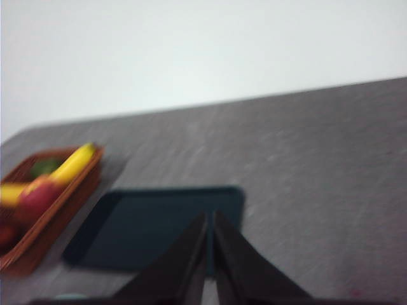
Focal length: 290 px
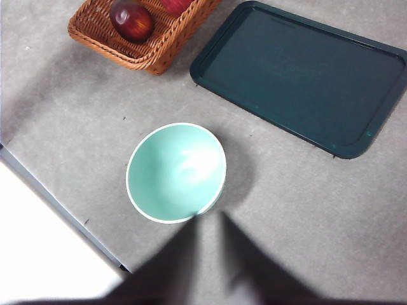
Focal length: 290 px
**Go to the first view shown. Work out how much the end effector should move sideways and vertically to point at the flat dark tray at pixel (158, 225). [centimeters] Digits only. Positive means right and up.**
(-7.8, -19.7)

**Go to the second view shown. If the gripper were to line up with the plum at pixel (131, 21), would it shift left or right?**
left

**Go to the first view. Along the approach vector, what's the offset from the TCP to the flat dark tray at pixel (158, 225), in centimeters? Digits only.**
27.2

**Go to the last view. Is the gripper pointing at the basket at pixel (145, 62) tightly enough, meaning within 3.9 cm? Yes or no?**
No

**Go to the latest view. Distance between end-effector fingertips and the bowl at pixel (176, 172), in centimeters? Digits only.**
26.1

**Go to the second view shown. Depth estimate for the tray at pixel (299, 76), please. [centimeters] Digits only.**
38.9

